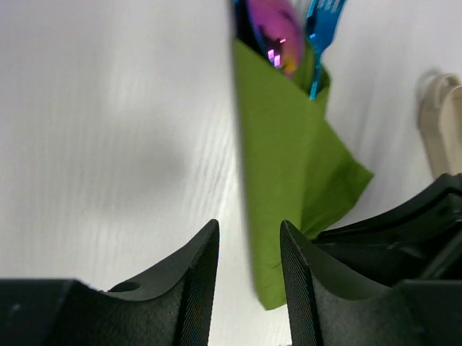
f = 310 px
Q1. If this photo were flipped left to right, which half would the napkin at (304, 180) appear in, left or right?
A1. left

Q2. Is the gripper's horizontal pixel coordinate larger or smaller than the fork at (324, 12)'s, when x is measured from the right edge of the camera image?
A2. larger

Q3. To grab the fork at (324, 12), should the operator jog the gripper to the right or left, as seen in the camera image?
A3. right

